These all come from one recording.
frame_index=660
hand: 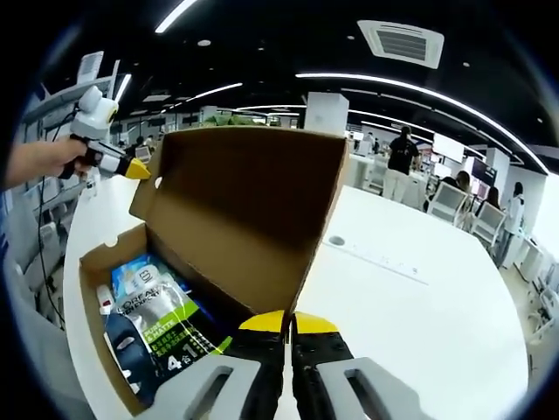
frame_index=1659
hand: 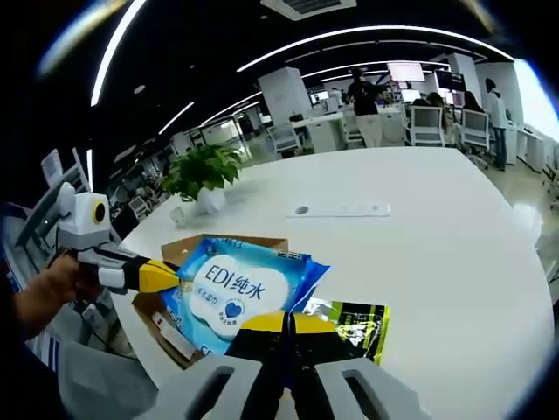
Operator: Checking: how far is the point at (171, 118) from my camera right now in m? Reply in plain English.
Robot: About 4.141 m from the camera.
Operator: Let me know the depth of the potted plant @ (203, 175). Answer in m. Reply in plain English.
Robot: Somewhere near 0.659 m.
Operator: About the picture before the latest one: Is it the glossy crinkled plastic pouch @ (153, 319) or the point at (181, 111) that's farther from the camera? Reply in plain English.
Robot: The point at (181, 111) is the more distant one.
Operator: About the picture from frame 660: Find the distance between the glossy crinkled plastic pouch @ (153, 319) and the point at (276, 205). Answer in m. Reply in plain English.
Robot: About 0.177 m apart.
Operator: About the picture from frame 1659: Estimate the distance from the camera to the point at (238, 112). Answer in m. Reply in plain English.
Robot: 5.288 m or so.
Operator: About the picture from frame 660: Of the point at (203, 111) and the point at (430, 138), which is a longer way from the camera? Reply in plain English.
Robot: My answer is the point at (203, 111).
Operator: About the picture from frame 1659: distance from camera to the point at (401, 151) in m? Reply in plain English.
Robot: Its depth is about 0.712 m.
